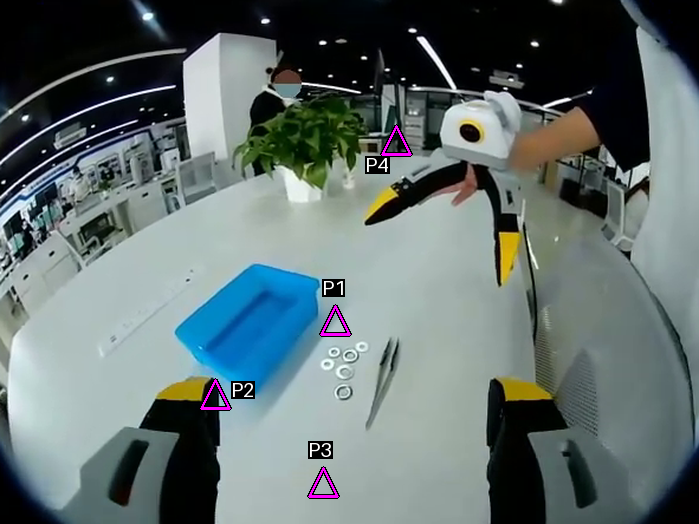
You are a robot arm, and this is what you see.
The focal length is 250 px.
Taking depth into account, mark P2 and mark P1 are 0.243 m apart.
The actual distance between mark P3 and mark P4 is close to 2.148 m.
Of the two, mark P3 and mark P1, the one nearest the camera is mark P3.
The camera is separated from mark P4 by 1.878 m.
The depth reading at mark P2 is 0.090 m.
